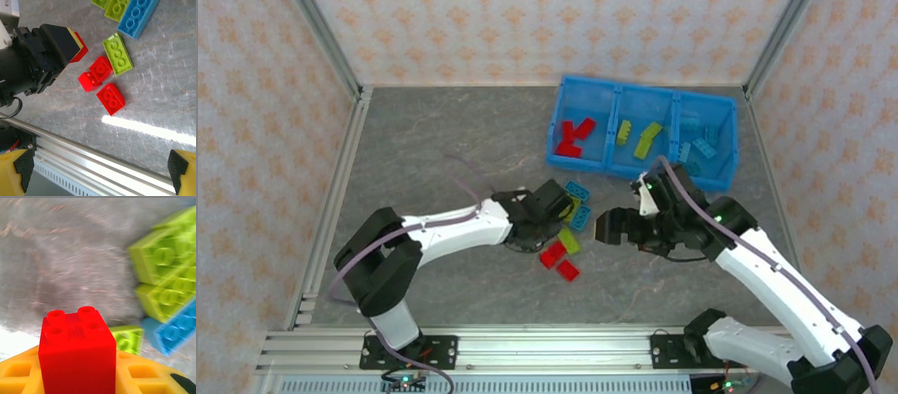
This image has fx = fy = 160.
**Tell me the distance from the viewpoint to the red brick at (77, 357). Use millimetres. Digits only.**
58

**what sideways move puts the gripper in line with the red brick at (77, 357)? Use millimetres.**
left by 1

